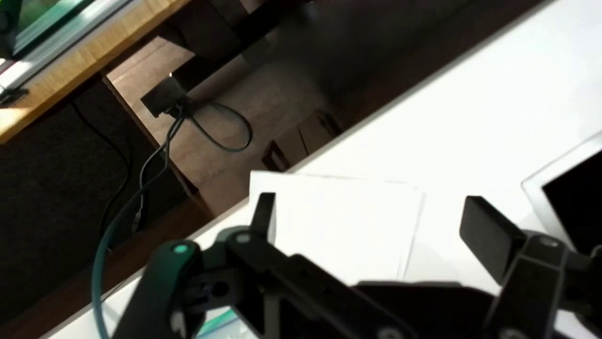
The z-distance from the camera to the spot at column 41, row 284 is 127cm.
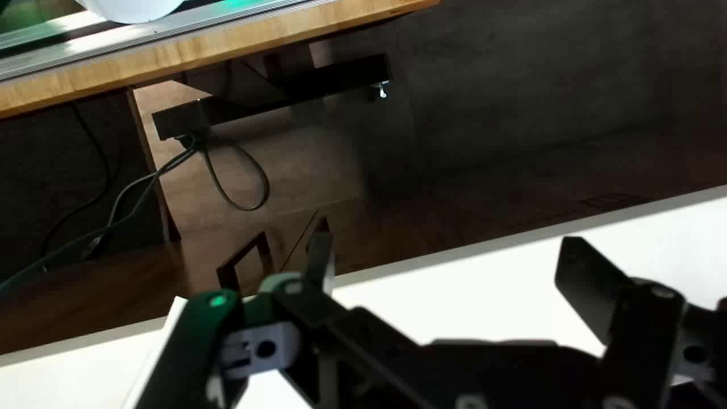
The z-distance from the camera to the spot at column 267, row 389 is 39cm.
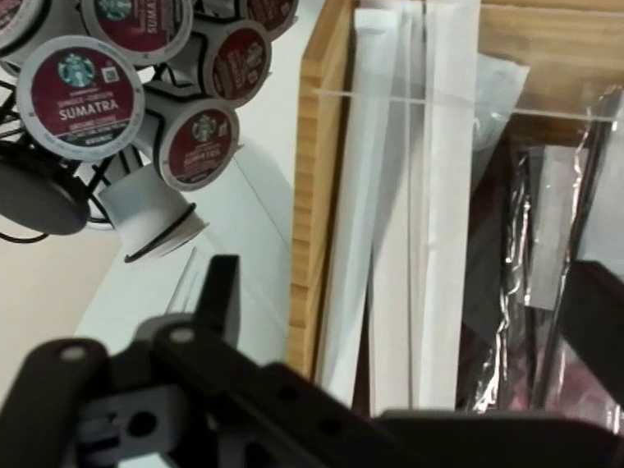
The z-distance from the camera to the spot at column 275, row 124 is 74cm.
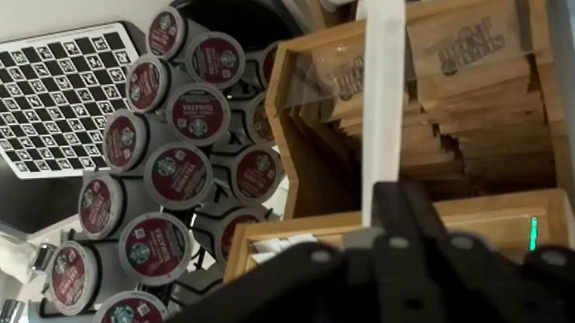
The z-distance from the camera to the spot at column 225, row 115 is 45cm.
